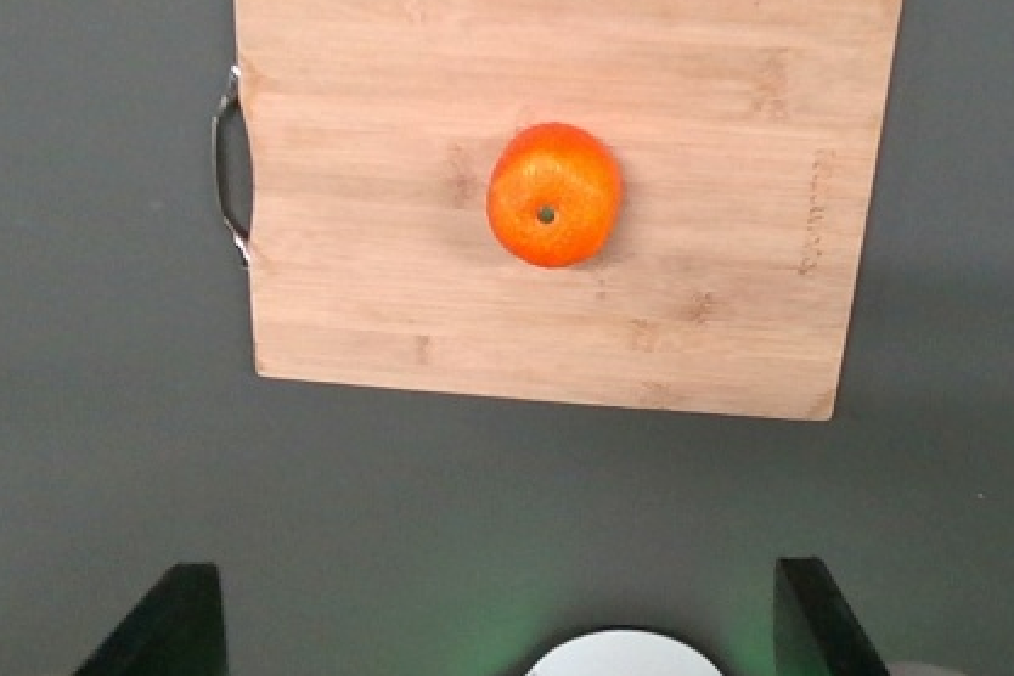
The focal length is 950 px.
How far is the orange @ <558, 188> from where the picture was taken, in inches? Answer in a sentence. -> The distance between the lens and the orange @ <558, 188> is 17.3 in.
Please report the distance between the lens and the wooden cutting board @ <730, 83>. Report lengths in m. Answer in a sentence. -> The wooden cutting board @ <730, 83> lies at roughly 0.472 m from the camera.
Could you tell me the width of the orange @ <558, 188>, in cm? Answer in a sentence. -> A gripper closing on the orange @ <558, 188> needs an opening of about 6.1 cm.
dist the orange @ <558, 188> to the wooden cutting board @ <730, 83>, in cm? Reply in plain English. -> Straight-line distance, the orange @ <558, 188> to the wooden cutting board @ <730, 83>: 10.8 cm.
